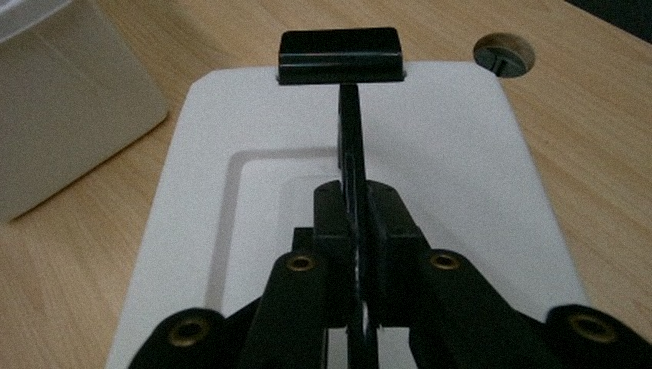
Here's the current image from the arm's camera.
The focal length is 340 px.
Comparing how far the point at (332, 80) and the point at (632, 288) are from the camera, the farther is the point at (632, 288).
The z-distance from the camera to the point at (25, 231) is 255 mm.
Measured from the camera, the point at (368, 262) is 85 mm away.
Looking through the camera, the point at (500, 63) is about 296 mm away.
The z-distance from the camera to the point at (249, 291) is 143 mm.
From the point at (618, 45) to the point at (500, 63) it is 88 mm.
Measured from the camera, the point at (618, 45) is 272 mm away.
